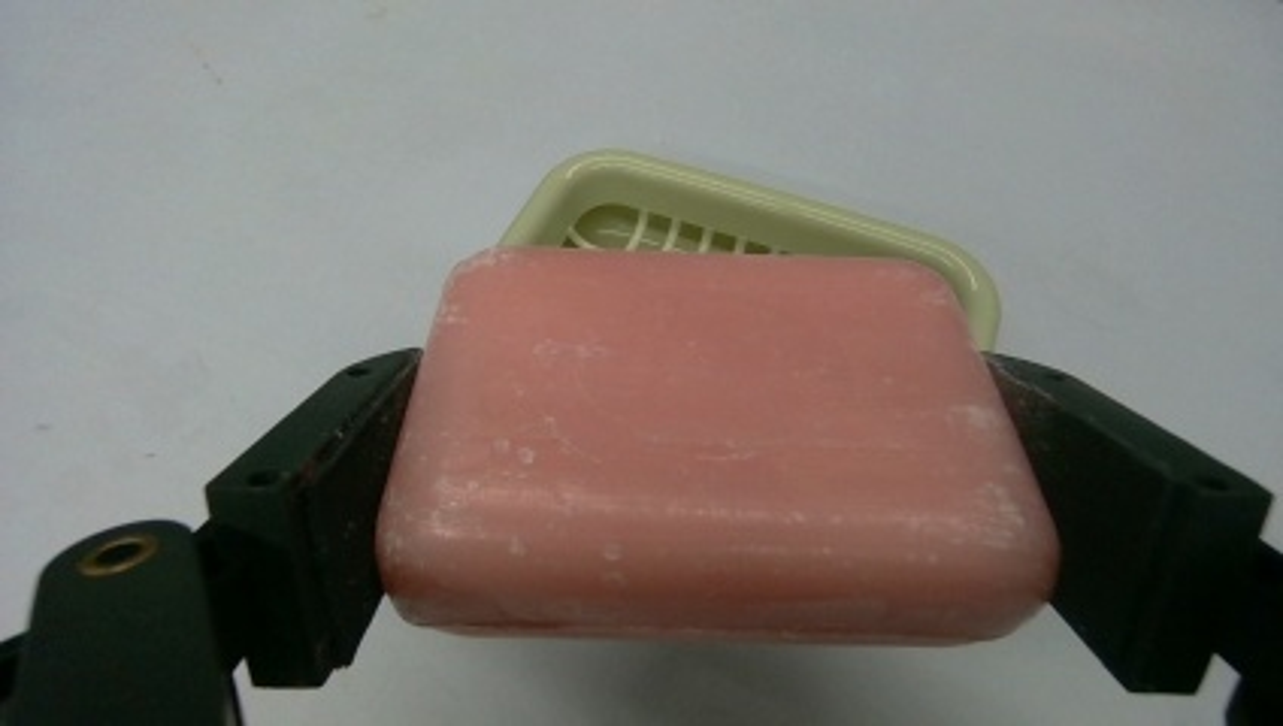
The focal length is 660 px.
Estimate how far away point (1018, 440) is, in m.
0.077
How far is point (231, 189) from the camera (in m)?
0.232
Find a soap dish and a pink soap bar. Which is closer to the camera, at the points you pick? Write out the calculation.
Soap dish: pixel (621, 201), depth ≈ 18.8 cm
Pink soap bar: pixel (709, 458), depth ≈ 7.2 cm
Comparison: 7.2 < 18.8
Closer to the camera: pink soap bar
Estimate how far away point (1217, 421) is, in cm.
17.0
